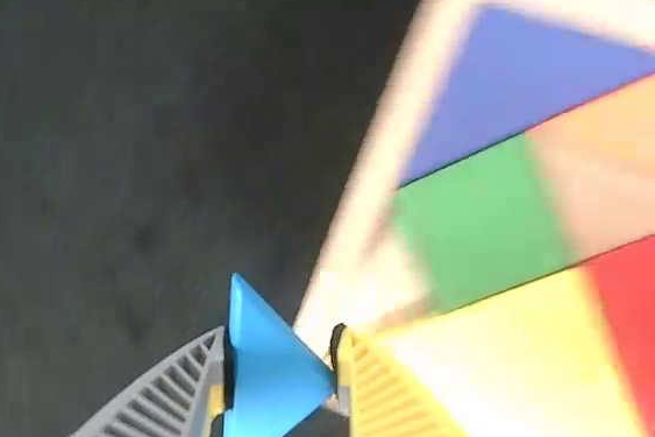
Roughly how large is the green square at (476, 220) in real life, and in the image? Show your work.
Physical size ≈ 3.6 cm
Opposite edges: (454, 164), (503, 290)
Apparent size = √((503 - 454)² + (290 - 164)²) = 135 px
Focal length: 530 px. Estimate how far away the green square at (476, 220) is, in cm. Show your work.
Distance = focal length · physical size / apparent size = 530 · 3.6 / 135 = 14.1 cm
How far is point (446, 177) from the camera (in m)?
0.14
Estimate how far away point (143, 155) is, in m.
0.16
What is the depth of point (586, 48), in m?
0.13
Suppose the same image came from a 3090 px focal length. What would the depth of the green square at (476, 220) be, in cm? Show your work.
Distance = focal length · physical size / apparent size = 3090 · 3.6 / 135 = 82.4 cm
